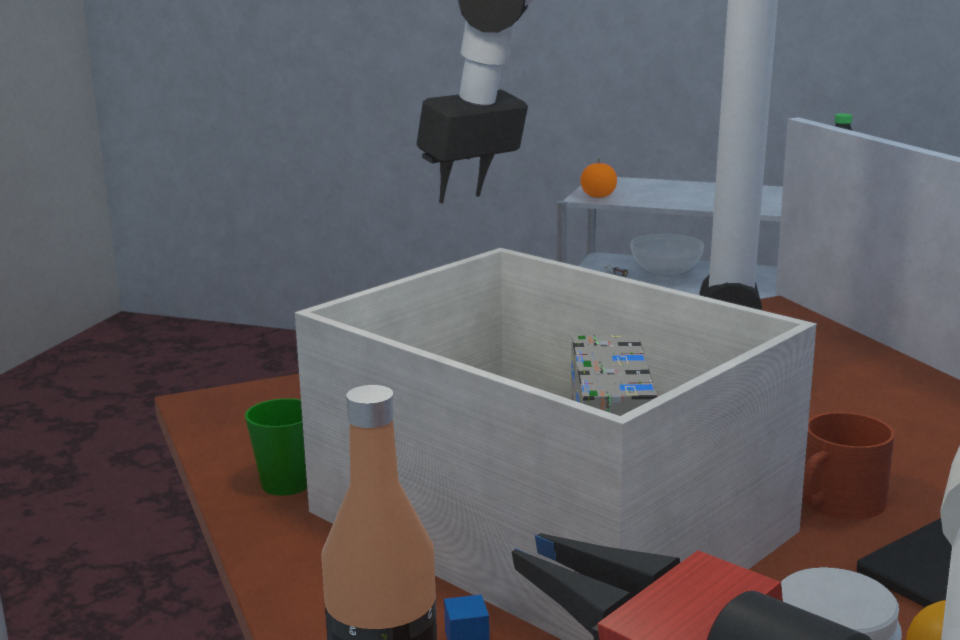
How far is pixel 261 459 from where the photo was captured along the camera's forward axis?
1.268 meters

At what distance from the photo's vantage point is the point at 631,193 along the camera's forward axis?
2349 mm

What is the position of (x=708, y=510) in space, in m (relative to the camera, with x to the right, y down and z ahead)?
(0.200, 0.166, 1.043)

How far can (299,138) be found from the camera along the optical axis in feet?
12.745

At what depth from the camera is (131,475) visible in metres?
3.097

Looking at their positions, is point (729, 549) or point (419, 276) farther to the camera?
point (419, 276)

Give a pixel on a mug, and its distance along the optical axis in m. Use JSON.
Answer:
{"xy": [847, 469], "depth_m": 1.195}

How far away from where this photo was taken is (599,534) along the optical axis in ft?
3.152

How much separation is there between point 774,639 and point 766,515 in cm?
50.5

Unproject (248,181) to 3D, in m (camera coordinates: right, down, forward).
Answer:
(-0.775, -0.464, 4.000)

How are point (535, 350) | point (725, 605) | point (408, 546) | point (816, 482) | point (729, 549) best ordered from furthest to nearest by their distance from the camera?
point (535, 350) > point (816, 482) > point (729, 549) > point (408, 546) > point (725, 605)

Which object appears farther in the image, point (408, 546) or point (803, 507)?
point (803, 507)

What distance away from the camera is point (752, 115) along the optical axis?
1364 millimetres

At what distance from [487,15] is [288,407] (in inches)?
19.09

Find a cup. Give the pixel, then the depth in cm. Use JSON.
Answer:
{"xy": [278, 445], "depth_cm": 125.2}

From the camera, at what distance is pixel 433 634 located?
2.676 feet

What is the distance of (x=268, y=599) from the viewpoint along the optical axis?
1091 mm

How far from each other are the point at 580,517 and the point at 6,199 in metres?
3.216

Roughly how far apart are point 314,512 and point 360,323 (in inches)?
7.98
